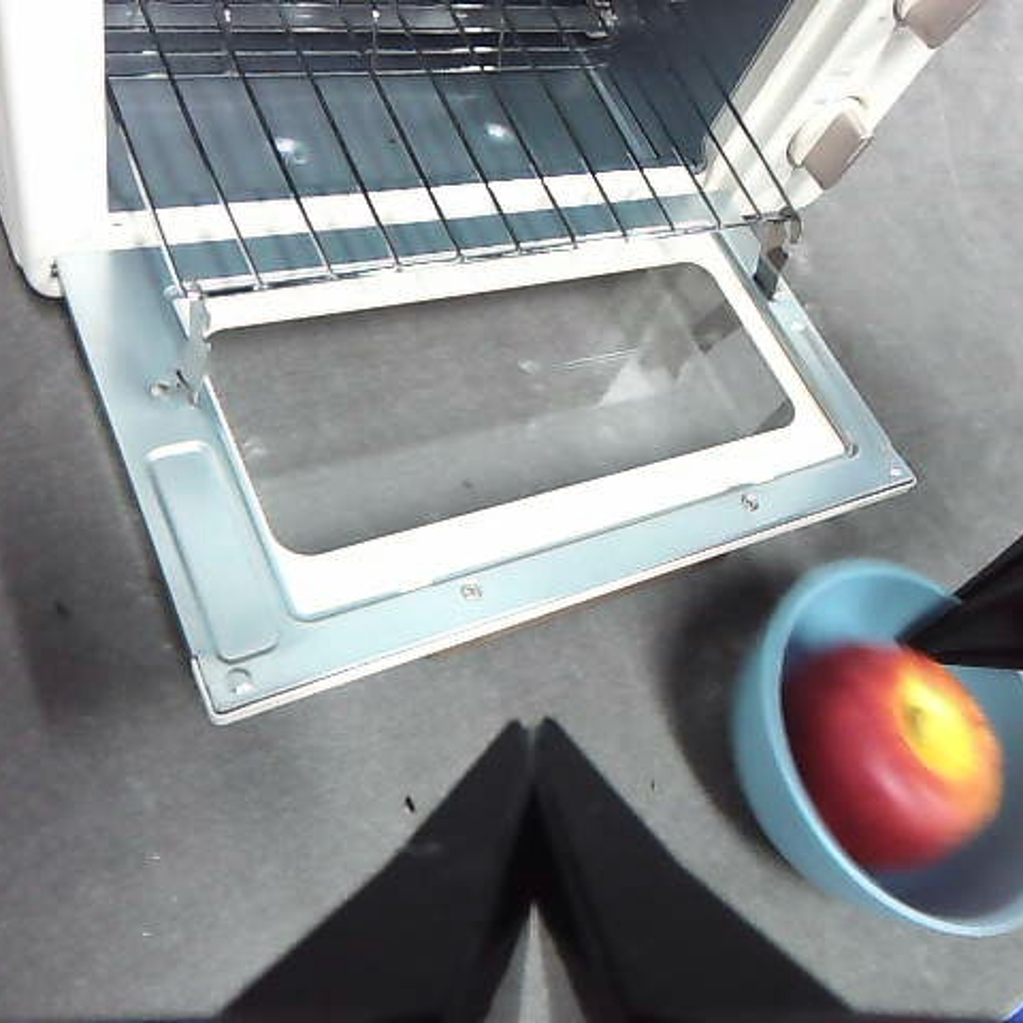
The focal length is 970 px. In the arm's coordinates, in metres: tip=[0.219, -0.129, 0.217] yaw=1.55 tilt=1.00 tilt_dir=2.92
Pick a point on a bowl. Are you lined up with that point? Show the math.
Bowl: at (791, 806)
Spot straight below the gripper: (328, 998)
Gap right in the image ~ 0.129 m
Gap up in the image ~ 0.052 m
Image right, in the arm's axes = (cos(yaw), sin(yaw)) = (cos(1.55), sin(1.55)) = (0.021, 1.000)
Image up, in the arm's axes = (-sin(yaw), cos(yaw)) = (-1.000, 0.021)
Move = gap right * image right + gap up * image up = 0.129 * (0.021, 1.000) + 0.052 * (-1.000, 0.021) = (-0.049, 0.130) m
Goal = tip + move = (0.219, -0.129) + (-0.049, 0.130) = (0.170, 0.001) m
Length of the move = sqrt((-0.049)**2 + 0.130**2) = 0.139 m
Lined up (within 0.02 m)? 0.139 >= 0.02, so no
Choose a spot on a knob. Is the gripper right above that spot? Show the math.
Knob: at (834, 143)
Spot straight below the gripper: (328, 998)
Gap right in the image ~ 0.169 m
Gap up in the image ~ 0.336 m
Image right, in the arm's axes = (cos(yaw), sin(yaw)) = (cos(1.55), sin(1.55)) = (0.021, 1.000)
Image up, in the arm's axes = (-sin(yaw), cos(yaw)) = (-1.000, 0.021)
Move = gap right * image right + gap up * image up = 0.169 * (0.021, 1.000) + 0.336 * (-1.000, 0.021) = (-0.332, 0.176) m
Goal = tip + move = (0.219, -0.129) + (-0.332, 0.176) = (-0.113, 0.047) m
Length of the move = sqrt((-0.332)**2 + 0.176**2) = 0.376 m
Lined up (within 0.02 m)? 0.376 >= 0.02, so no
